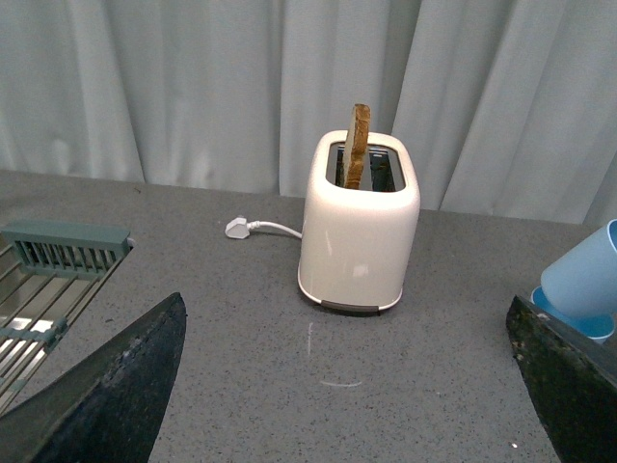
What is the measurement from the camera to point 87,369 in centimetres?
7.0

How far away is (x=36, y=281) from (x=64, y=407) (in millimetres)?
642

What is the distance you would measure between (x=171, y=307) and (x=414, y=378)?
0.386 metres

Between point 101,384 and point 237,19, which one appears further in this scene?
point 237,19

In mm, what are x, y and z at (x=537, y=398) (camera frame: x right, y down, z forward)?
(53, 37, 87)

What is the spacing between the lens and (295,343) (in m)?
0.451

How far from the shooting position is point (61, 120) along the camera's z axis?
723 millimetres

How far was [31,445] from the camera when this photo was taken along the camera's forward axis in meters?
0.055

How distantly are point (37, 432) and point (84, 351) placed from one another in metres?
0.438

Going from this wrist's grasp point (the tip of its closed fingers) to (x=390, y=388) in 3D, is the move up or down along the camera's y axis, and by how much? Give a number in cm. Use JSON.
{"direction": "down", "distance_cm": 13.9}

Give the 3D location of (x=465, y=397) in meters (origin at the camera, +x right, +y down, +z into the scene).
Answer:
(0.165, 0.169, 0.402)

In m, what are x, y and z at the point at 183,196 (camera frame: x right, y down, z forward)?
(-0.239, -0.079, 0.738)

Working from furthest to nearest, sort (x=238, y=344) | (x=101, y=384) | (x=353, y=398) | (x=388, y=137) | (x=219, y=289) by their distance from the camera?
1. (x=388, y=137)
2. (x=219, y=289)
3. (x=238, y=344)
4. (x=353, y=398)
5. (x=101, y=384)

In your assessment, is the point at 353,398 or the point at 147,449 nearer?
the point at 147,449

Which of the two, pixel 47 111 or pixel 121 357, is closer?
pixel 121 357

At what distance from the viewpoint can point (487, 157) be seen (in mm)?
661

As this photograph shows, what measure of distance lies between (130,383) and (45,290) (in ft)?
2.009

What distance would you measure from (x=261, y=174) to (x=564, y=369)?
0.699 metres

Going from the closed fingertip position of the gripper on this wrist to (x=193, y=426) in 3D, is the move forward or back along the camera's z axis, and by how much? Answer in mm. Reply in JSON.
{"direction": "forward", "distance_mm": 260}

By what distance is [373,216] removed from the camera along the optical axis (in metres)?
0.411

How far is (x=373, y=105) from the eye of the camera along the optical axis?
2.116ft

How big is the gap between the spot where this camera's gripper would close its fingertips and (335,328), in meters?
0.385

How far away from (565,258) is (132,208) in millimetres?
660

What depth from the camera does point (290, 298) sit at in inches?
20.28

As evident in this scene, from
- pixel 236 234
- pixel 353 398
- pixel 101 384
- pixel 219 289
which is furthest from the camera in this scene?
pixel 236 234

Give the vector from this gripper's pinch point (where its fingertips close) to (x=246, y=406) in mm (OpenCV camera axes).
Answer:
(-70, 147, 280)

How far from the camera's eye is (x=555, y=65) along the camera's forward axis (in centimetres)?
58.0
